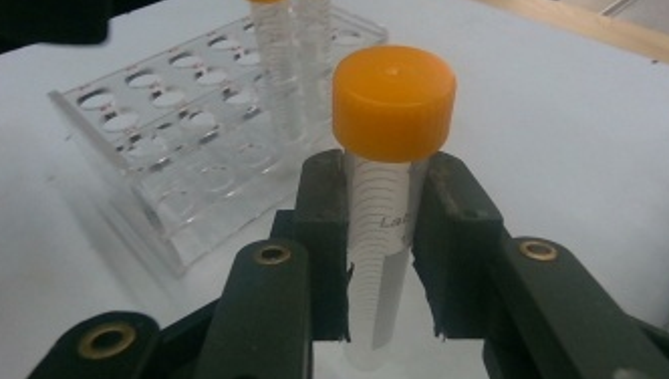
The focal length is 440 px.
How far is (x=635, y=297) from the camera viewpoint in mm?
202

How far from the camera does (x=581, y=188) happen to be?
0.251 meters

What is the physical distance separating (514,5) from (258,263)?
49.2 centimetres

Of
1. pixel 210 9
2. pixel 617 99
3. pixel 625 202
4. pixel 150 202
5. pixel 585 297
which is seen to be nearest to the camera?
pixel 585 297

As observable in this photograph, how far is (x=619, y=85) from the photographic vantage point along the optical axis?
1.050 ft

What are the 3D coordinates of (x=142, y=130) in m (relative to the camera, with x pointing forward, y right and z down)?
(0.192, -0.083, -0.026)

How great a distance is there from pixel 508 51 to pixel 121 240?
319 mm

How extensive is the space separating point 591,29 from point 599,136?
0.200 m

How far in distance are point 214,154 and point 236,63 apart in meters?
0.054

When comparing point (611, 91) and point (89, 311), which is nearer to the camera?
point (89, 311)

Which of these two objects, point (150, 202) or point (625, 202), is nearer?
point (150, 202)

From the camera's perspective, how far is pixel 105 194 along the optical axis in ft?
0.865

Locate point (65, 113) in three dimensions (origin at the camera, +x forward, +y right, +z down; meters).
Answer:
(0.199, -0.120, -0.034)

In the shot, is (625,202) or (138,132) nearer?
(138,132)

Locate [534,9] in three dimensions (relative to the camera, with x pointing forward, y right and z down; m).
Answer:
(0.454, 0.212, -0.190)

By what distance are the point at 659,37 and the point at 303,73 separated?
1.266 feet

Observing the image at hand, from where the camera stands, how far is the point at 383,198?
7.6cm

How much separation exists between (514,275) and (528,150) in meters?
0.233

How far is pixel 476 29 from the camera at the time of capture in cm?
38.5

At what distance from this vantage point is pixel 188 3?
1.457 ft

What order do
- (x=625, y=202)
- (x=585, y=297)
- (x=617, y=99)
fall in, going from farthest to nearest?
(x=617, y=99), (x=625, y=202), (x=585, y=297)

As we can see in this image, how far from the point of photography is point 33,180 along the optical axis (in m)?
0.275

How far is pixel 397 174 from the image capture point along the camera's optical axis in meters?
0.072
